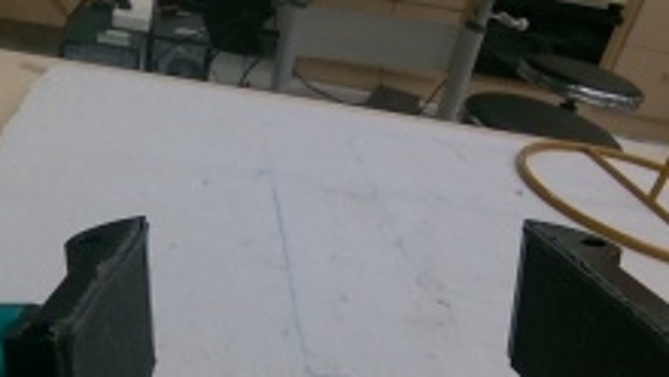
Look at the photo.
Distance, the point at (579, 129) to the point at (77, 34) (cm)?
108.4 cm
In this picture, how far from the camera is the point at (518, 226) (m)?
0.344 m
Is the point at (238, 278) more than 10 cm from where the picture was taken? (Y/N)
Y
